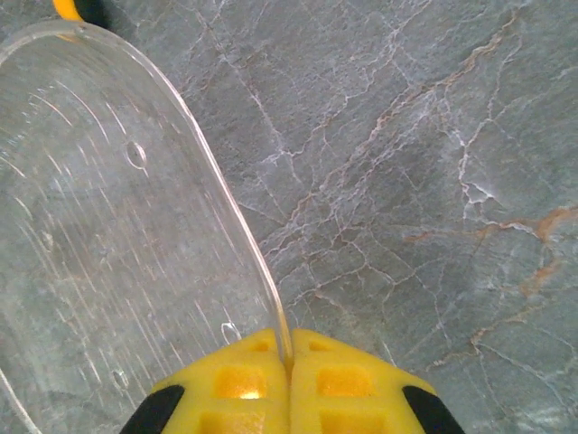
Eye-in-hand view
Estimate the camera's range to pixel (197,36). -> Estimated at 11.7 centimetres.
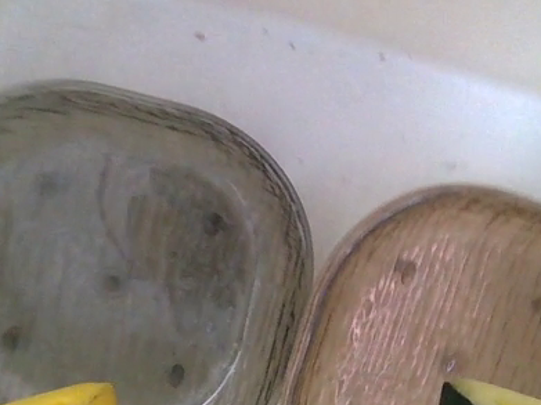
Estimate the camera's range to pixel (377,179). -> Estimated at 22.5 centimetres.
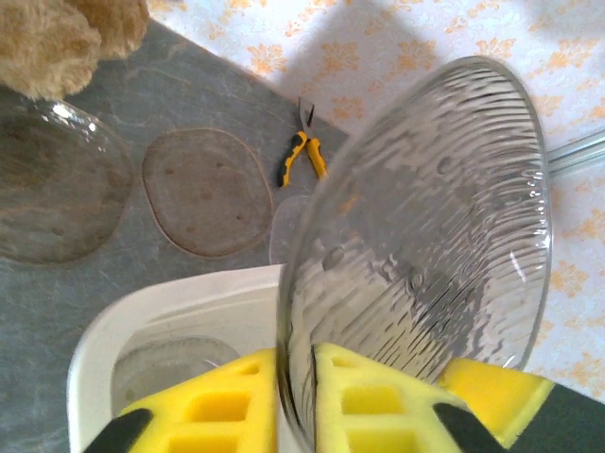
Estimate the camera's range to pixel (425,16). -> Estimated at 42.2 centimetres.
